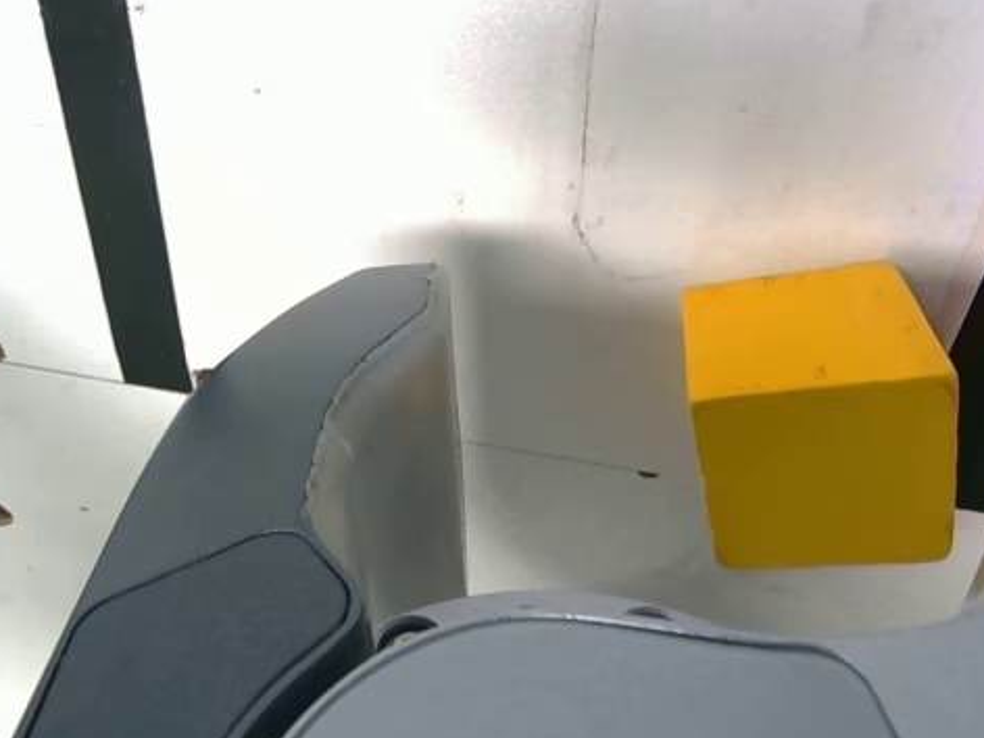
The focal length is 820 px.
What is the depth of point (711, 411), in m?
0.136
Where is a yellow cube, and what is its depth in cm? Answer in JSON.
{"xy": [820, 411], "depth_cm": 13.2}
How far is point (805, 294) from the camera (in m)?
0.152
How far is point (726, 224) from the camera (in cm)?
15.9
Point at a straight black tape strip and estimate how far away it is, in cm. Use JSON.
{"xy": [92, 117], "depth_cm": 17.5}
